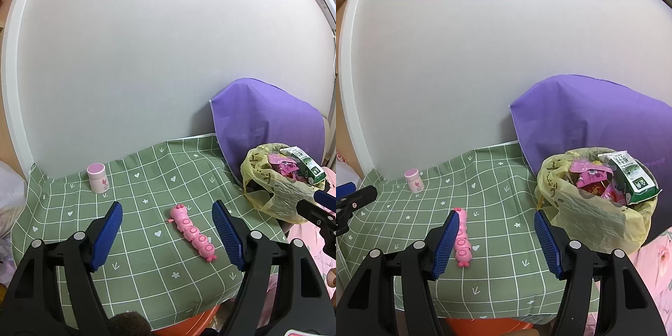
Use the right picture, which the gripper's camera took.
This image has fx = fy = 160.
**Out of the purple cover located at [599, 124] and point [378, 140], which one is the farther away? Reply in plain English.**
Between the purple cover located at [599, 124] and point [378, 140], the object deeper in the scene is point [378, 140].

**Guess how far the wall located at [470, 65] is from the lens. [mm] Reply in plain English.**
Seen from the camera, the wall located at [470, 65] lies at a depth of 363 millimetres.

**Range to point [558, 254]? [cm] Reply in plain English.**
Point [558, 254] has a depth from the camera of 6.8 centimetres.

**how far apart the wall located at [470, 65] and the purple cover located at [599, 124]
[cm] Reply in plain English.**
A straight line from the wall located at [470, 65] to the purple cover located at [599, 124] would be 38.1 centimetres long.

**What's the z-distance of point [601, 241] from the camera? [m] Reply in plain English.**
Seen from the camera, point [601, 241] lies at a depth of 0.197 metres.

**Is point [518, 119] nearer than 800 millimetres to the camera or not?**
Yes.

